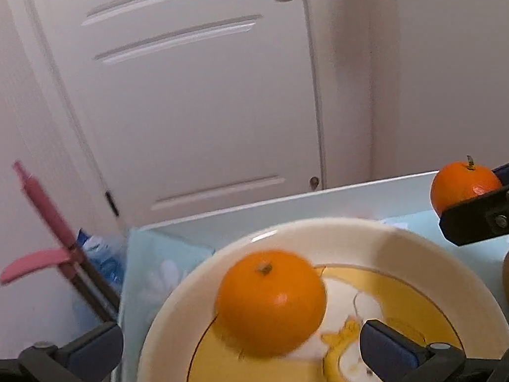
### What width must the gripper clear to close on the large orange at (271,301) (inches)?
2.3 inches.

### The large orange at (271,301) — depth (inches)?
7.2 inches.

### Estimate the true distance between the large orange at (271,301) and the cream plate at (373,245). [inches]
3.5 inches.

